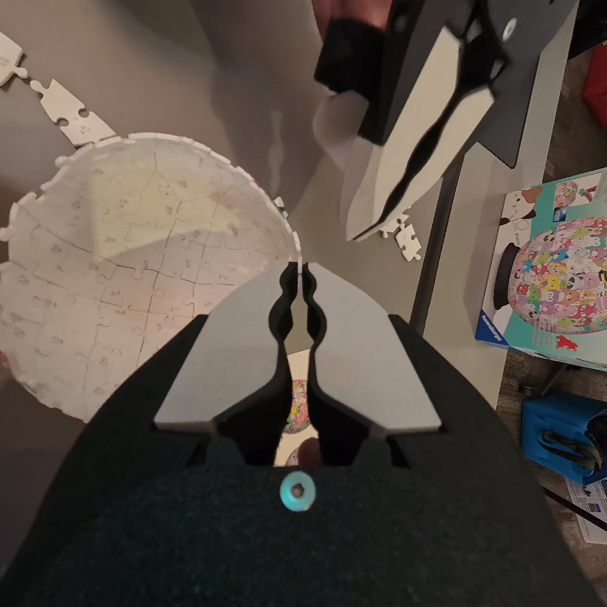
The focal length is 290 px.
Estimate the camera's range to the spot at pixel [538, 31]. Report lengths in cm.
11.7 cm

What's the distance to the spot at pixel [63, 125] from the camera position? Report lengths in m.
0.172 m

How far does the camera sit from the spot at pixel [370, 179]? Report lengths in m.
0.130 m

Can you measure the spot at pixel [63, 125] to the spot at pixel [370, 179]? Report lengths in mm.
190 mm

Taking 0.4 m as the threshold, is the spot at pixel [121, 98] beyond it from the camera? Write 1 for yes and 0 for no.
0

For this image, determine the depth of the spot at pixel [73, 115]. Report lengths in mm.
172 mm

